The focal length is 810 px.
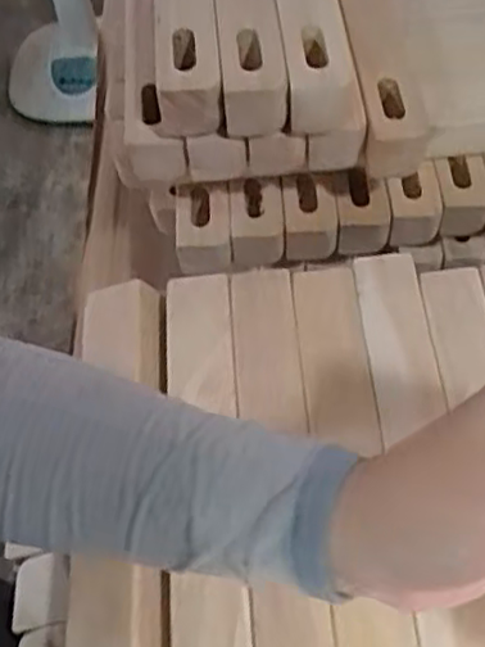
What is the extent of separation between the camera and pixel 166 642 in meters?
0.350

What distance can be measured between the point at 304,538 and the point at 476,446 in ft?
0.214

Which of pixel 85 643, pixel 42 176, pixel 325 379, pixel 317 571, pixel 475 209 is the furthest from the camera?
pixel 42 176

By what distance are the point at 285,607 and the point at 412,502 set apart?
0.116m

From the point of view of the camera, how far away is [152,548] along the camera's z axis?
312mm

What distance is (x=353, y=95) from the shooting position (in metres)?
0.404

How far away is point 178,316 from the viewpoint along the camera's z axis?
43.6 centimetres

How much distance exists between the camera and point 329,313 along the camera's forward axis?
1.379 feet

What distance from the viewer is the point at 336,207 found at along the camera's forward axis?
49.7 cm

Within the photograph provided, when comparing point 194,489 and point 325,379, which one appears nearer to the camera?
point 194,489

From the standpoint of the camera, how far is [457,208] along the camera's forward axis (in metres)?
0.501

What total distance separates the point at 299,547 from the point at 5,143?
1585 millimetres

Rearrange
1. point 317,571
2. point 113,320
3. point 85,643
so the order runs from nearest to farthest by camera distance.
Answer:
point 317,571 → point 85,643 → point 113,320

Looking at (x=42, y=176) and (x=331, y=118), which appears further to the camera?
(x=42, y=176)

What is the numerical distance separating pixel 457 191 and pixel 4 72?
1534mm

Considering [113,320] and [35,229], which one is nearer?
[113,320]

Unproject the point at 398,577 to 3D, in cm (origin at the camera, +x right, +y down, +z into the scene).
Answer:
(4.9, 7.9, 26.1)

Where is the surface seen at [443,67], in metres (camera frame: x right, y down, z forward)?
(0.132, -0.168, 0.508)

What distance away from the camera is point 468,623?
33.2 centimetres

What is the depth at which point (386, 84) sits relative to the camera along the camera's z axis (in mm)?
445

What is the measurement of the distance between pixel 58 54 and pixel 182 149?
1395 mm

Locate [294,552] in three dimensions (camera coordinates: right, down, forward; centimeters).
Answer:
(1.8, 7.5, 27.5)

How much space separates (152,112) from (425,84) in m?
0.181
